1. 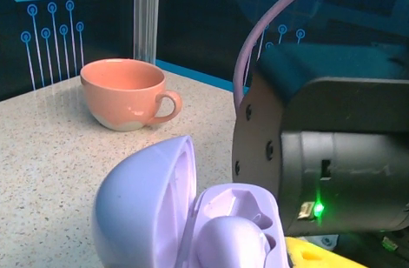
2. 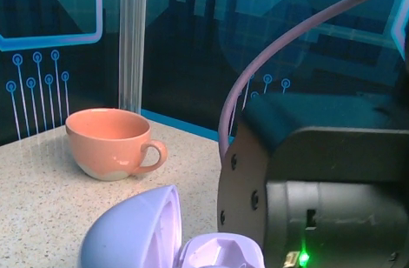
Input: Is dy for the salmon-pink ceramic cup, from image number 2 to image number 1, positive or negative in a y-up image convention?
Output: positive
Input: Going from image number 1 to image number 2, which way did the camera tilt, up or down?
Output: up
